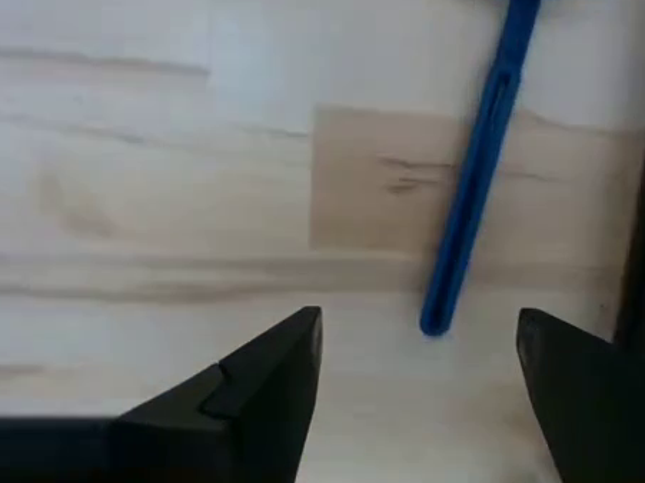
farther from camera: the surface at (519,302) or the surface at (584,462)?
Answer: The surface at (519,302)
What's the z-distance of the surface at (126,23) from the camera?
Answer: 0.14 m
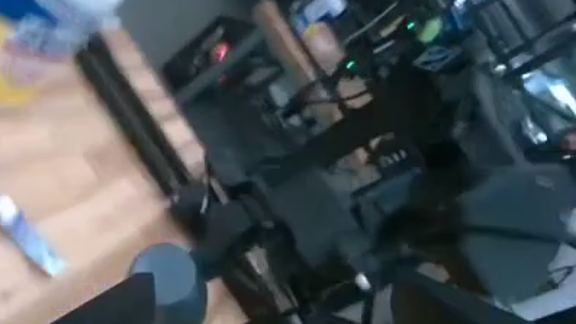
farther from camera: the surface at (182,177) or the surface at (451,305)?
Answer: The surface at (182,177)
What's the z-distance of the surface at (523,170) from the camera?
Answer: 0.25 m
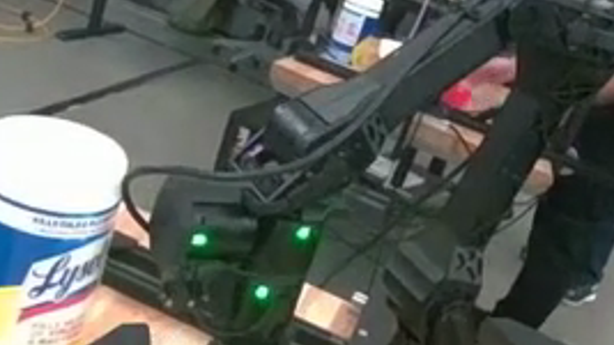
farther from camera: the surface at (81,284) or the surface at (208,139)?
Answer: The surface at (208,139)
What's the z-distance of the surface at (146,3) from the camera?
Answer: 5.53 m
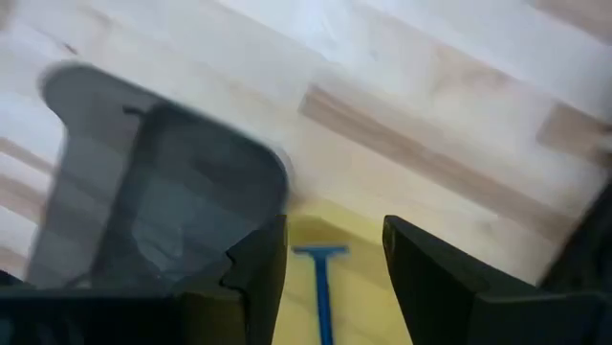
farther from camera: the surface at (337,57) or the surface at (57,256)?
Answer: The surface at (57,256)
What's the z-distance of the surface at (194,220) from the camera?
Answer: 0.25 m
